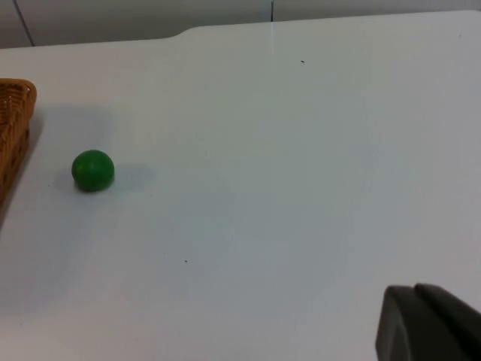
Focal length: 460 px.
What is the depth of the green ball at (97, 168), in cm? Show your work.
True span: about 4.4 cm
Opposite edges: (74, 180), (111, 161)
Span in pixels = sqrt((111 - 74)^2 + (180 - 161)^2) = 42 px
Depth = focal length * true span / span in pixels = 460 * 4.4 / 42 = 48.2 cm
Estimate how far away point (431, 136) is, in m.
0.564
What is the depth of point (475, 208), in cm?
48.9
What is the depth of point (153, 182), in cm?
52.3
